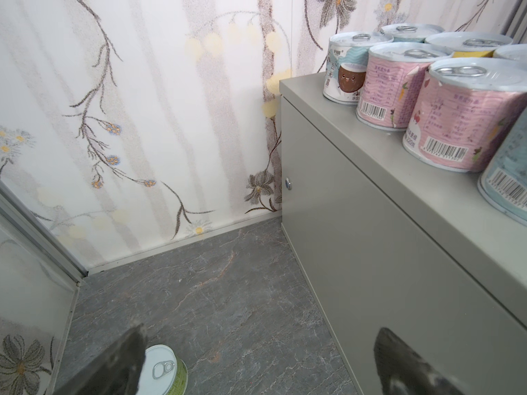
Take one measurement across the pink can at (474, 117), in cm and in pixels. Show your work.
Real size ≈ 9.2 cm
Edges: (456, 171), (495, 58)
Apparent size = √((495 − 456)² + (171 − 58)²) = 120 px
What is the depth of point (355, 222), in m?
0.267
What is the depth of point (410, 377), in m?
0.071
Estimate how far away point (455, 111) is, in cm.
17.1
